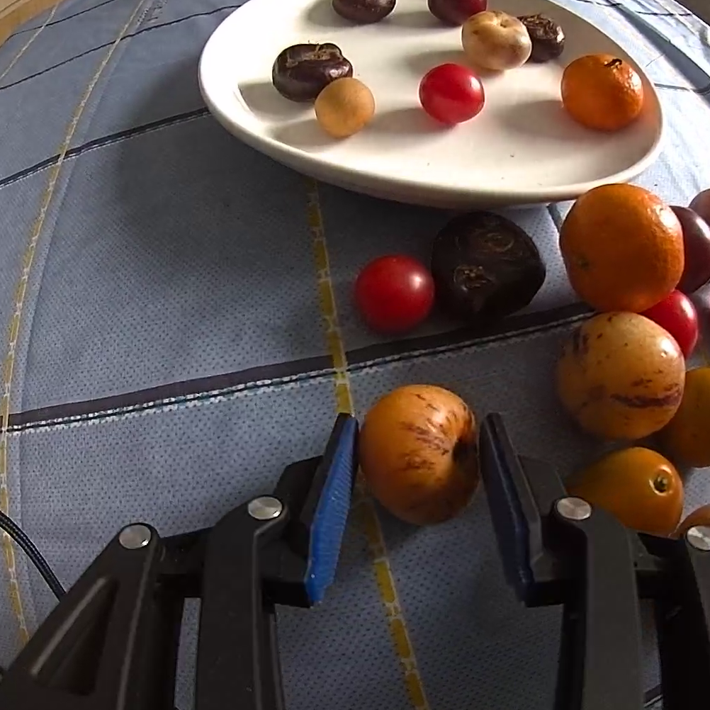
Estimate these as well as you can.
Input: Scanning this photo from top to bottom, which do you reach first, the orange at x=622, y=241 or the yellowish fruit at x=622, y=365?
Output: the orange
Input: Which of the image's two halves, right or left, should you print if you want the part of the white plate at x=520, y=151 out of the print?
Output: left
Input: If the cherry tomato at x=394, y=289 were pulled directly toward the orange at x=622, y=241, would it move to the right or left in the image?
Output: right
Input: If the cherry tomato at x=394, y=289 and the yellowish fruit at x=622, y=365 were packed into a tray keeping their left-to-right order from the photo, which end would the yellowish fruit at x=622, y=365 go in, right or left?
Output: right
